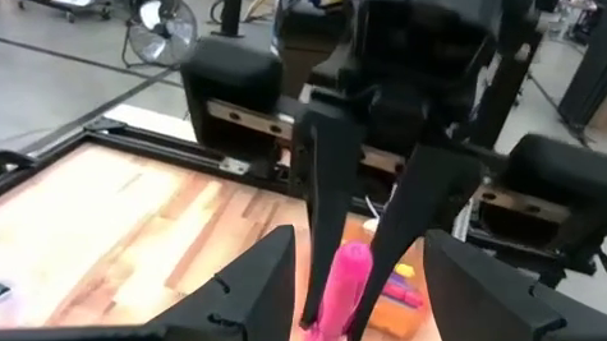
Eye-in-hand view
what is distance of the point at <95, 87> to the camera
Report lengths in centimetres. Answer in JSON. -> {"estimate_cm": 309.5}
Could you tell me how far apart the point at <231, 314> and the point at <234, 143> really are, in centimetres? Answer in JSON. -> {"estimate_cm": 16.0}
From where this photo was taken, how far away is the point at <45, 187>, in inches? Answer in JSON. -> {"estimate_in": 28.1}
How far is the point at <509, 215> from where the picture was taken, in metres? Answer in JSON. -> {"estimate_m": 0.190}
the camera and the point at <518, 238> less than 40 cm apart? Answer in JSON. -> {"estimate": true}
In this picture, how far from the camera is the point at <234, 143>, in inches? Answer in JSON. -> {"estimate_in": 8.5}
